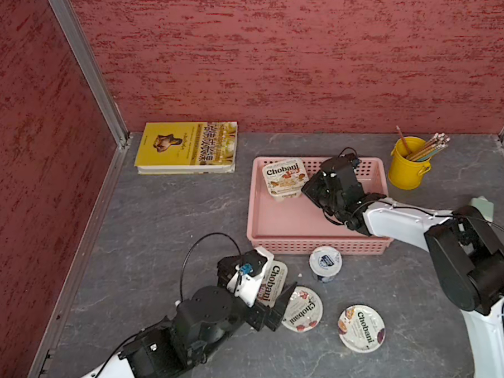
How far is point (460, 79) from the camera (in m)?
1.111
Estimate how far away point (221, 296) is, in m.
0.571
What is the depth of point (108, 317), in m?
0.882
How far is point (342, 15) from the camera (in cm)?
96.2
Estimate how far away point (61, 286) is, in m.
0.972
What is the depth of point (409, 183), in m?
1.095
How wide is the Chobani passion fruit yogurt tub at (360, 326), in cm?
9.3
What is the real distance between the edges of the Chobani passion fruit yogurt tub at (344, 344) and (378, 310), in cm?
9.8
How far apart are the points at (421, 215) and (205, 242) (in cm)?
33.4
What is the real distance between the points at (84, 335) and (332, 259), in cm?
55.5
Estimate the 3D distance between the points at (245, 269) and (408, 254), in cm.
51.4
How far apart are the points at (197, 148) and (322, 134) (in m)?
0.380
